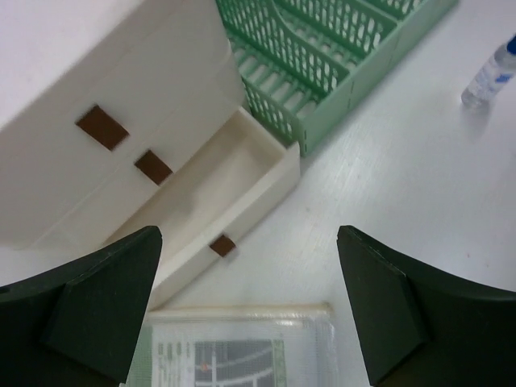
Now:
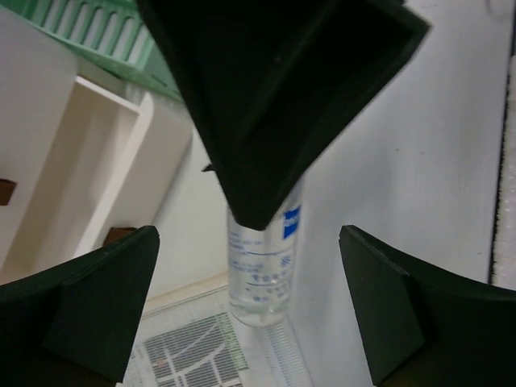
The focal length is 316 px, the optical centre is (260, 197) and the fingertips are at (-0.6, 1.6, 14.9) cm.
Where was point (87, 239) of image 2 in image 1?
[204, 237]
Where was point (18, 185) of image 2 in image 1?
[171, 173]
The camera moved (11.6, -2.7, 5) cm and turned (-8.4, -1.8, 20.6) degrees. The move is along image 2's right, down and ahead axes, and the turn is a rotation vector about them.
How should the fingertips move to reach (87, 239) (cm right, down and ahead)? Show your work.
Same point in image 1: (204, 237)
Lens distortion: small
With the camera's turn undone = (204, 237) rotated by (8.4, 1.8, -20.6) degrees = (224, 206)
Parallax in x = 224 − 87 = 137 px
Pixels from centre = 224 − 260 = -36 px
Depth = (focal length × move right − pixels from centre × move ahead) ÷ parallax = (316 × 11.6 − (-36) × 5) ÷ 137 = (3665.6 − (-180)) ÷ 137 = 3845.6 ÷ 137 = 28.1 cm
Right of the camera = (x − centre x) × depth ÷ focal length = (87 − 260) × 28.1 ÷ 316 = -15.4 cm
Down from the camera = (y − centre y) × depth ÷ focal length = (239 − 197) × 28.1 ÷ 316 = 3.7 cm
From the fingertips = (right, down, depth) − fingertips = (-15.4, 3.7, 28.1) − (-0.6, 1.6, 14.9) = (-14.8, 2.1, 13.2) cm
Between the fingers? no
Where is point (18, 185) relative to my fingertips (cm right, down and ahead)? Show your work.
Same point in image 1: (171, 173)
Lens distortion: small
With the camera's turn undone = (171, 173) rotated by (8.4, 1.8, -20.6) degrees = (169, 159)
Parallax in x = 169 − 18 = 151 px
Pixels from centre = 169 − 260 = -91 px
Depth = (focal length × move right − pixels from centre × move ahead) ÷ parallax = (316 × 11.6 − (-91) × 5) ÷ 151 = (3665.6 − (-455)) ÷ 151 = 4120.6 ÷ 151 = 27.3 cm
Right of the camera ≈ -21.2 cm
Down from the camera ≈ -1.1 cm
From the fingertips = (right, down, depth) − fingertips = (-21.2, -1.1, 27.3) − (-0.6, 1.6, 14.9) = (-20.6, -2.7, 12.4) cm
Between the fingers? no
